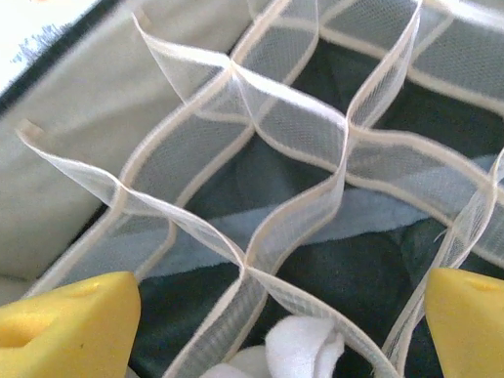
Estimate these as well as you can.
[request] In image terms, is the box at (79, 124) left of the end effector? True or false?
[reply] True.
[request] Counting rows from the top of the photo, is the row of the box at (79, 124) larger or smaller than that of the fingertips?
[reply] Smaller.
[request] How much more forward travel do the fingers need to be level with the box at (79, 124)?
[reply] 11.6 centimeters.
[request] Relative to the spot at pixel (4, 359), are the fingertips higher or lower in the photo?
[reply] Higher.
